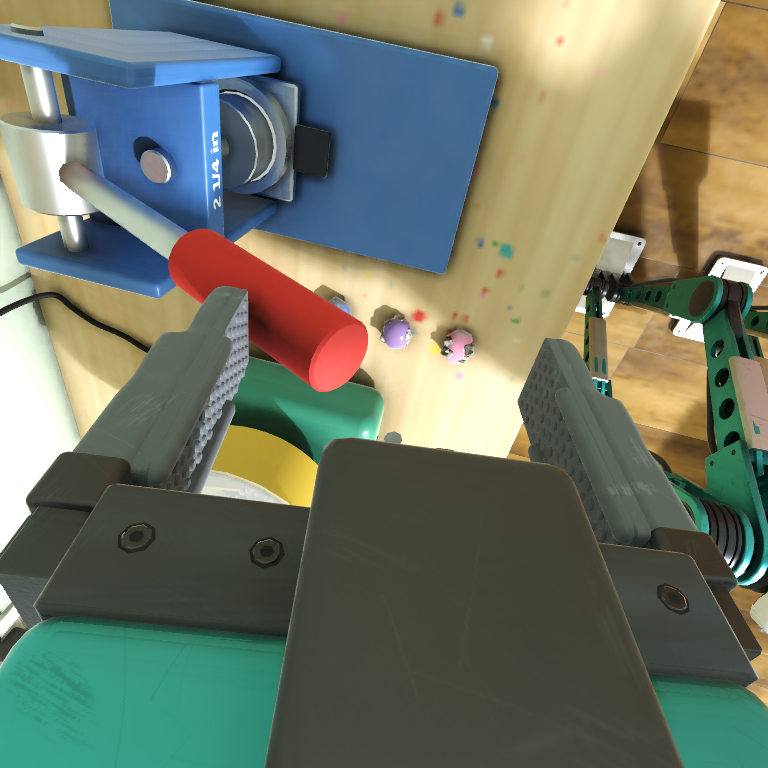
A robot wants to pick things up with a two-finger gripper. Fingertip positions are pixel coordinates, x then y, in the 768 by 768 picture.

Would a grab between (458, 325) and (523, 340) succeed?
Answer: No

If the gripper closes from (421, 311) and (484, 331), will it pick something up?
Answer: No

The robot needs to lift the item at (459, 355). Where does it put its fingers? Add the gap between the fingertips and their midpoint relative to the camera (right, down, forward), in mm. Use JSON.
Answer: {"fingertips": [[431, 341], [485, 347]], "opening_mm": 51, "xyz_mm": [71, -38, 451]}

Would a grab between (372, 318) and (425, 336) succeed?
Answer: Yes

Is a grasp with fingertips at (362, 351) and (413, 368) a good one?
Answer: No

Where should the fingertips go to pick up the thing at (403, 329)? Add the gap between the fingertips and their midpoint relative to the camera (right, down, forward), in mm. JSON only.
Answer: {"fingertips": [[373, 321], [423, 338]], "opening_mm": 51, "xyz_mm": [14, -52, 454]}

